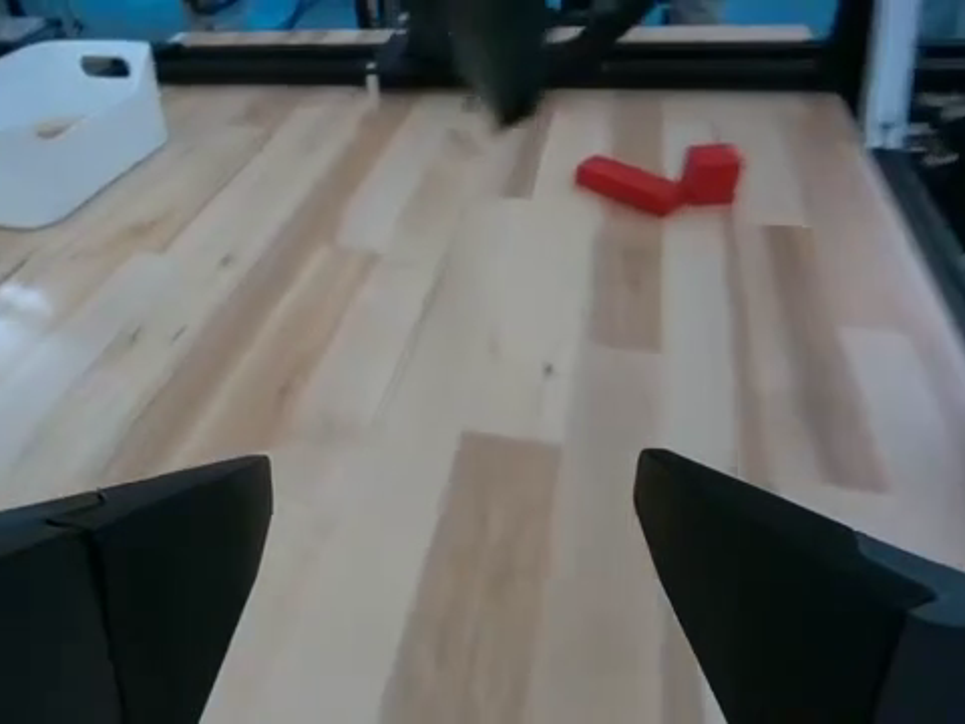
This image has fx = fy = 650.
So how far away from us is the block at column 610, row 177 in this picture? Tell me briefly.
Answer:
About 454 millimeters.
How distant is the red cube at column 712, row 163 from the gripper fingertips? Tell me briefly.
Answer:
404 millimeters from the fingertips.
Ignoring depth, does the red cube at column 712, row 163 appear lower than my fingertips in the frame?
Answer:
No.
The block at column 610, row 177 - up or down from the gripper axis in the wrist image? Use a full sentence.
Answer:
Shift up, then it points at the block at column 610, row 177.
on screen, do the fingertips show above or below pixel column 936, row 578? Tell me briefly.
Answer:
In the picture, the fingertips are above pixel column 936, row 578.
